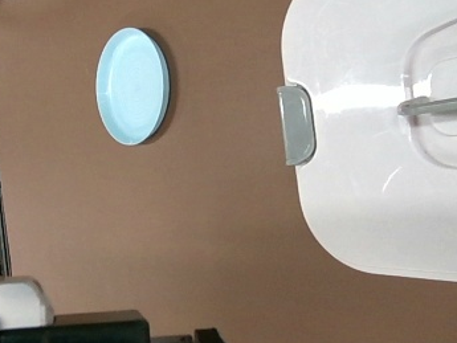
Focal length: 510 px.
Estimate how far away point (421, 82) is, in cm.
33.8
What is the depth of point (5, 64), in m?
1.22
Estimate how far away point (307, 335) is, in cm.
61.3
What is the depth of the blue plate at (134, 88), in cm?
80.2
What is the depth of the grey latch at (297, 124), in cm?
40.2
